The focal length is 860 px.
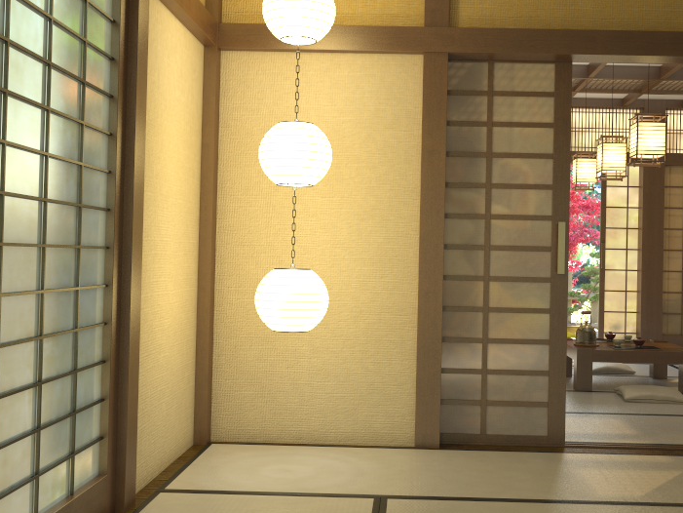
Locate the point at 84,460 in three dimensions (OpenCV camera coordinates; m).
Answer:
(-0.96, 0.77, 3.32)

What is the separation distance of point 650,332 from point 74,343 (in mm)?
8155

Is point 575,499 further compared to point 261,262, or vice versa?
point 261,262

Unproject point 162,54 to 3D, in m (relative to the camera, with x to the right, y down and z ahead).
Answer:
(-0.84, -0.95, 4.10)

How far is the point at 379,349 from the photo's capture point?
491 cm

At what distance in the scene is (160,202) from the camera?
414 cm

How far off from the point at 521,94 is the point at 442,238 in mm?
982

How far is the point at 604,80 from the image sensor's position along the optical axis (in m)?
8.82

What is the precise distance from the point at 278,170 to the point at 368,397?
1.51 metres

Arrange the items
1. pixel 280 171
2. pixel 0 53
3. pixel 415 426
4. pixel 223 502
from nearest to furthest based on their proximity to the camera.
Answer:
pixel 0 53 < pixel 223 502 < pixel 280 171 < pixel 415 426

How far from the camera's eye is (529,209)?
16.3ft

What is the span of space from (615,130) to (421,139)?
5.91 metres

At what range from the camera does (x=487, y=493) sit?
3.89 metres

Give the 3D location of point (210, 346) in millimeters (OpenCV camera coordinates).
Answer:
(-732, 507, 4932)

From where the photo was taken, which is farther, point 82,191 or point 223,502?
point 223,502

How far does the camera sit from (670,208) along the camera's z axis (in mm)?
9988

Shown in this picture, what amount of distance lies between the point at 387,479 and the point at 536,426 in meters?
1.24

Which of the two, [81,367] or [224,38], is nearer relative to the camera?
[81,367]

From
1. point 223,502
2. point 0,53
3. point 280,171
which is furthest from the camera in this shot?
point 280,171

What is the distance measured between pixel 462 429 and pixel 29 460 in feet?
9.07

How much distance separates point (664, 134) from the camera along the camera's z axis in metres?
6.23

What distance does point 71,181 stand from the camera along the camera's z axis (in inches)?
123

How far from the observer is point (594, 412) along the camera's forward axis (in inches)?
237
